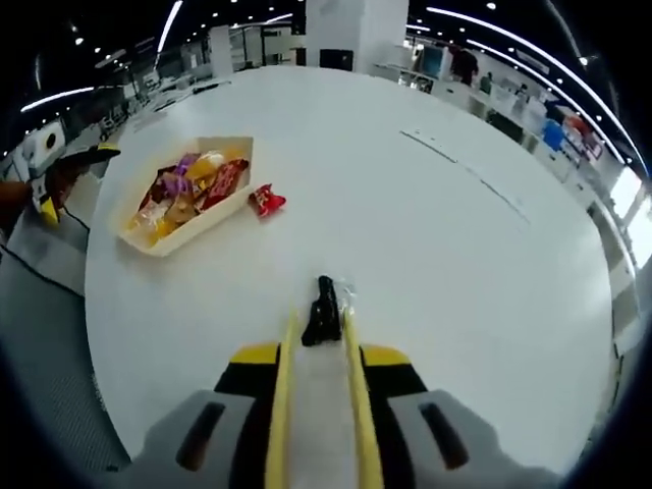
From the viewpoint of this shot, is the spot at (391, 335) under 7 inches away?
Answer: yep
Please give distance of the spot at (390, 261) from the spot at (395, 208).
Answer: roughly 2.7 inches
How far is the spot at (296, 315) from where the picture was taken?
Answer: About 5.9 inches.
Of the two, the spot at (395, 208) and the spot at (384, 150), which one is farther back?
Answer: The spot at (384, 150) is further away.
